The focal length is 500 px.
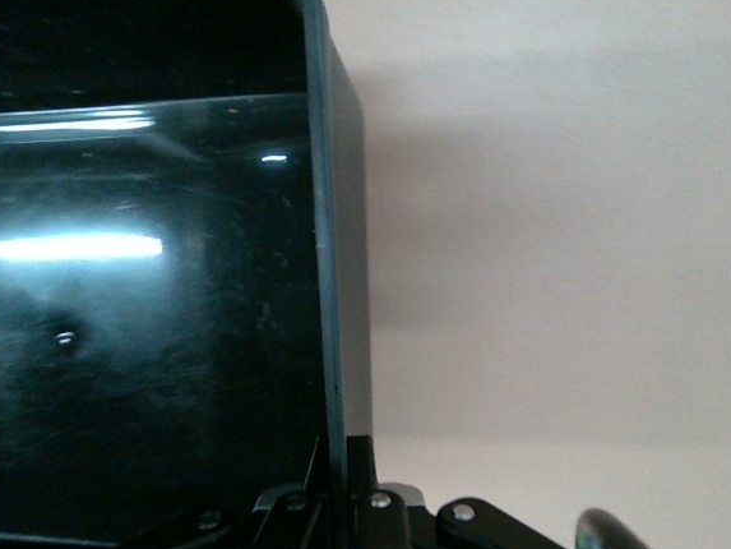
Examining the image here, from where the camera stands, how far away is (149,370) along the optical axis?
0.24m

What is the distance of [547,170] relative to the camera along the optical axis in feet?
0.97

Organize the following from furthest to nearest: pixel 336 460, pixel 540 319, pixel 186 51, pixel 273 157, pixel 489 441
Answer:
1. pixel 489 441
2. pixel 540 319
3. pixel 273 157
4. pixel 186 51
5. pixel 336 460

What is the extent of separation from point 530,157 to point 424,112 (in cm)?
6.9

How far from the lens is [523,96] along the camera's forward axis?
0.933 feet

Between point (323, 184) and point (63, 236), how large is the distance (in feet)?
0.60

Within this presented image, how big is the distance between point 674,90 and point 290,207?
225 mm

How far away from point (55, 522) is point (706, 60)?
424 millimetres

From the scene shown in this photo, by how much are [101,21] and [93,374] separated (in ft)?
0.55

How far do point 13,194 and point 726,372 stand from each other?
427mm

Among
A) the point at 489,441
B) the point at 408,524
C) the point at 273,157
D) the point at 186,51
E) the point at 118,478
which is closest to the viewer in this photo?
the point at 408,524

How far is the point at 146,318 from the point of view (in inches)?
9.30

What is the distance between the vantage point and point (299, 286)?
0.736ft

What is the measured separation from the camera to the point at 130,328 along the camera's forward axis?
23.8cm

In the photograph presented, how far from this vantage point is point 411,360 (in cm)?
35.1

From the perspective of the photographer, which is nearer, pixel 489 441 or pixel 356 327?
pixel 356 327

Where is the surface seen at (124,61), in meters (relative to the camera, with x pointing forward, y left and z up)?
(0.175, 0.085, 0.074)

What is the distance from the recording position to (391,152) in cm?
30.6

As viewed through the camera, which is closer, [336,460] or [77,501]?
[336,460]

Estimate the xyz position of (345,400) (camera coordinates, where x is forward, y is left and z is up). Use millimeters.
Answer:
(130, 5, -33)

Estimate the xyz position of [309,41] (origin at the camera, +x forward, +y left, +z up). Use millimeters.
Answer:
(107, 12, 50)

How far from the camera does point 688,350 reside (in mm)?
317

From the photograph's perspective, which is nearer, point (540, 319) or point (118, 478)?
point (118, 478)
